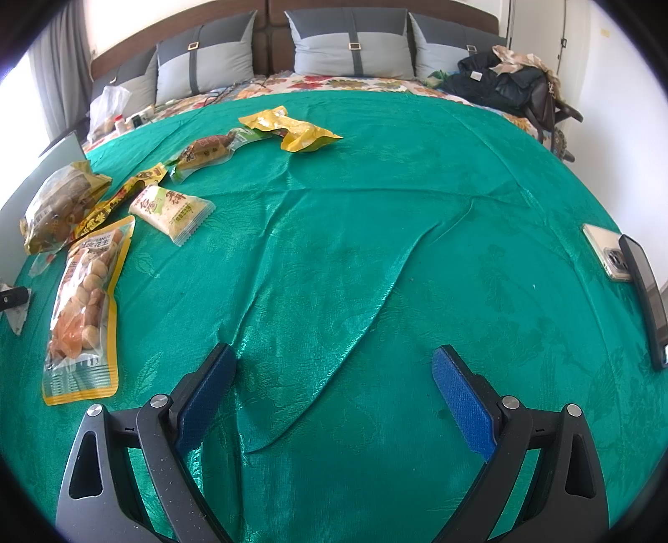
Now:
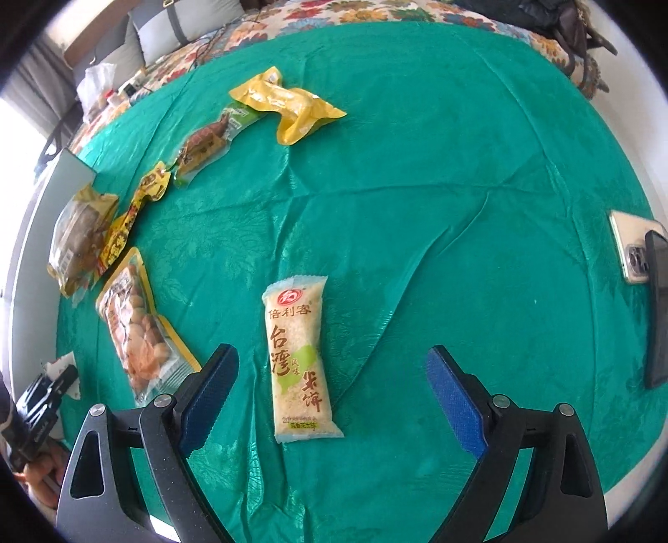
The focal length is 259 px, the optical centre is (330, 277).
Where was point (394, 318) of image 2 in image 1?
[394, 292]
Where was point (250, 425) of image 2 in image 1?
hidden
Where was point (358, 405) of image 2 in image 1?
[355, 394]
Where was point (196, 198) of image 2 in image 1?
[189, 189]
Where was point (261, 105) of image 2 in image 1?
[267, 128]
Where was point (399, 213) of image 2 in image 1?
[391, 208]
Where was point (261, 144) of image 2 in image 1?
[262, 156]
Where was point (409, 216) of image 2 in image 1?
[402, 211]
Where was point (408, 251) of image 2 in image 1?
[402, 236]
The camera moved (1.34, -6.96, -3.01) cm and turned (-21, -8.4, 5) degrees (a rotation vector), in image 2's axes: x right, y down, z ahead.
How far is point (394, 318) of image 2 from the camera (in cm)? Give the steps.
Match in image 1: (394, 292)
Lens distortion: small
Corrected for the turn = (394, 292) rotated by (21, 8.4, -5) degrees = (438, 184)
Shift in y = 184 − 318 = -134 px
Pixels from centre = 184 − 277 = -93 px
Depth = (focal length × move down − pixels from centre × move ahead) / shift = (259 × (-6.96) − (-93) × (-3.01)) / (-134) = (-1802.64 − 279.93) / (-134) = -2082.57 / (-134) = 15.5 cm
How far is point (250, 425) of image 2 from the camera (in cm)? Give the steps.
Match in image 1: hidden, so can't triangulate
Depth by eye ≈ 15.1 cm
